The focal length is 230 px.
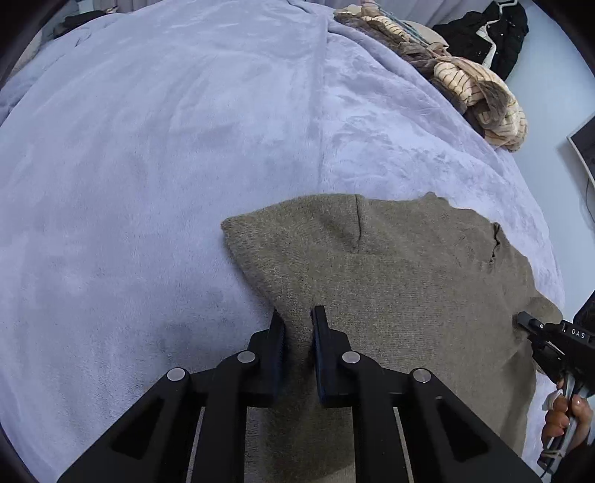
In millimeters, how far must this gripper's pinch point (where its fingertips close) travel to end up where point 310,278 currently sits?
21

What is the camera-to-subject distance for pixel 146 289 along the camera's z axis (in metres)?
0.113

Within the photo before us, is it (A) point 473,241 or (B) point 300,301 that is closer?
(B) point 300,301

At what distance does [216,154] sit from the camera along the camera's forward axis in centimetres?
15.3

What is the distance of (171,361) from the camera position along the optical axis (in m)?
0.105

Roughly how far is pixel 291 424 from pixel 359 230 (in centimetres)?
13.4

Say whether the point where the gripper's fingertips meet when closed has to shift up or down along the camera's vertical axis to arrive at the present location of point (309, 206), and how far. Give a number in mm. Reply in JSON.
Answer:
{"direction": "up", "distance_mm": 67}

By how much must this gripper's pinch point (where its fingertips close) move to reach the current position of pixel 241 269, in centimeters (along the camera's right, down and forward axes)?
(-3.3, -2.5, 0.0)

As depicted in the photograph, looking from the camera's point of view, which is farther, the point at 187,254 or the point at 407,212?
the point at 407,212

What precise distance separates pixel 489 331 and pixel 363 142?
23.9 centimetres

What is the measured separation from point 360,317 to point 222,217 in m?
0.108

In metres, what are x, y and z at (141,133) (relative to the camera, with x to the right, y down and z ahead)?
(-0.126, -0.096, 0.135)

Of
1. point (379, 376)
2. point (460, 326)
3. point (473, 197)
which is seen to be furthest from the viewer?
point (473, 197)

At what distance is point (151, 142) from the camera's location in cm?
13.6

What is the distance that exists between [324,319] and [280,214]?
7.6cm

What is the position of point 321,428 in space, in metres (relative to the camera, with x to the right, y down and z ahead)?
(0.013, 0.099, 0.103)

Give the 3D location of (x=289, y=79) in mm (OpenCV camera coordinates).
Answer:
(-11, -201, 212)

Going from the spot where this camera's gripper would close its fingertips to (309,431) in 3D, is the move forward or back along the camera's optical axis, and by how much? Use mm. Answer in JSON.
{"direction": "back", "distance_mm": 29}

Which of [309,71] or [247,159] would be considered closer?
[247,159]

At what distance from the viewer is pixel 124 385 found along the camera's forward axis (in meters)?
0.089

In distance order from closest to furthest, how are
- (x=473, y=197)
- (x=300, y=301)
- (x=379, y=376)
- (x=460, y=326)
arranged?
1. (x=379, y=376)
2. (x=300, y=301)
3. (x=460, y=326)
4. (x=473, y=197)

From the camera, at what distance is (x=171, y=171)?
0.138 meters

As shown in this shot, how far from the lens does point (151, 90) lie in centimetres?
14.9

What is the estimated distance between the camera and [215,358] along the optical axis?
113 mm

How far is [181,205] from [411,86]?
0.389 meters

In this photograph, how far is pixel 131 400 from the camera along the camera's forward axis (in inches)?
3.42
